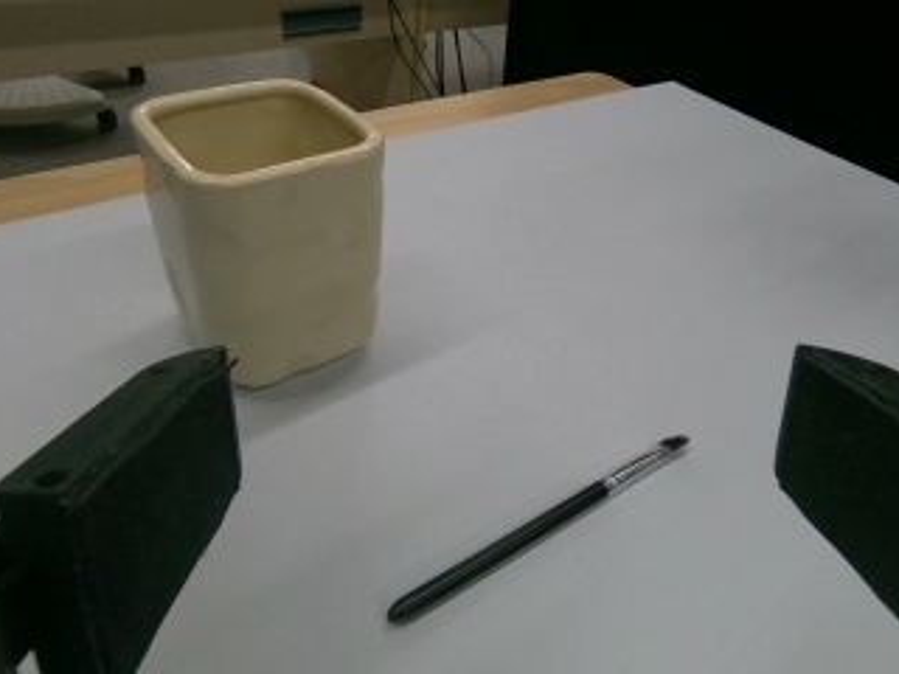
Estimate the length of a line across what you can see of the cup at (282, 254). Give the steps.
Physical size: about 12.8 cm
Endpoints: (247, 81), (306, 367)
Size in pixels = sqrt((306 - 247)^2 + (367 - 81)^2) = 292 px
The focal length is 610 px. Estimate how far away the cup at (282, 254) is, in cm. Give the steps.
Depth = focal length * physical size / size in pixels = 610 * 12.8 / 292 = 26.7 cm
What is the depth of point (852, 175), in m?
0.52
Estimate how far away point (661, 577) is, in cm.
23.1
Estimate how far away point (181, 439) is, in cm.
7.6
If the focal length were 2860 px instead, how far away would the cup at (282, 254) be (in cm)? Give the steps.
Depth = focal length * physical size / size in pixels = 2860 * 12.8 / 292 = 125.4 cm
